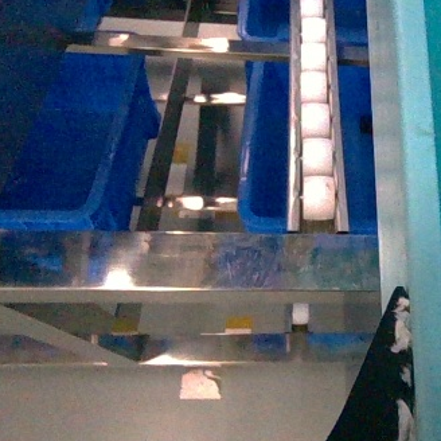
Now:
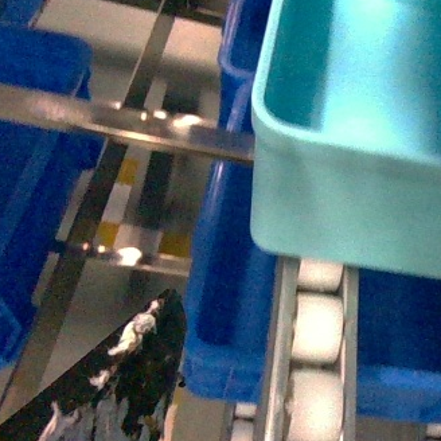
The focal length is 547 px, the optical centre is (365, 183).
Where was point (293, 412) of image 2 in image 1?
[305, 160]
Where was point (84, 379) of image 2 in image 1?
on the gripper
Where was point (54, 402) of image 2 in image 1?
on the gripper
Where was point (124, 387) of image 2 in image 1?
on the gripper
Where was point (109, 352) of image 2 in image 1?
on the gripper
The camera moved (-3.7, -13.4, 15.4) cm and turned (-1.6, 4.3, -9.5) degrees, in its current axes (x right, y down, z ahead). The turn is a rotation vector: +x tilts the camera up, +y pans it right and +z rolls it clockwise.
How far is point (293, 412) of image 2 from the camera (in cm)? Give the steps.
Match in image 1: (305, 160)
Lens distortion: small
Without the rotation = (305, 160) rotated by (1.6, -4.3, 9.5) degrees = (269, 131)
Shift in y = 131 - 412 = -281 px
Pixels from centre = 131 - 183 = -52 px
Depth = (focal length * move down - pixels from centre * move ahead) / shift = (547 * (-13.4) - (-52) * 15.4) / (-281) = (-7329.8 - (-800.8)) / (-281) = -6529 / (-281) = 23.2 cm
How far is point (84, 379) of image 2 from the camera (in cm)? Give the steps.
Match in image 1: it moves with the camera, so can't triangulate
Depth by eye ~ 7.2 cm
